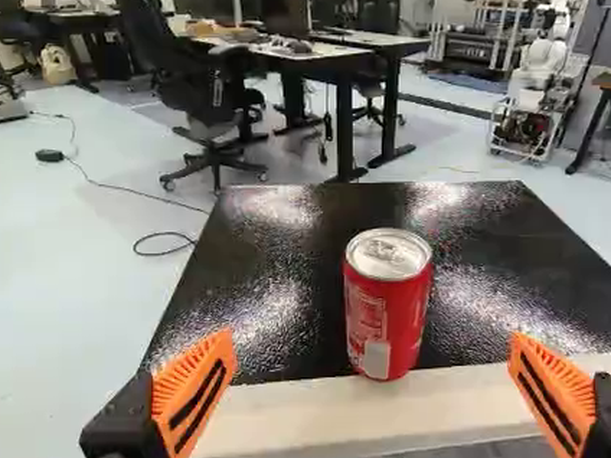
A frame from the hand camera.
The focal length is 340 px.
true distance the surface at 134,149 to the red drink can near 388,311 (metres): 3.1
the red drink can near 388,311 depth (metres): 0.2
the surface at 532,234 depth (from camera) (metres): 0.4
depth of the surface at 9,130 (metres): 3.5
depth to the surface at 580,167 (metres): 2.5
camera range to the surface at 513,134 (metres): 2.6
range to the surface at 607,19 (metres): 2.3
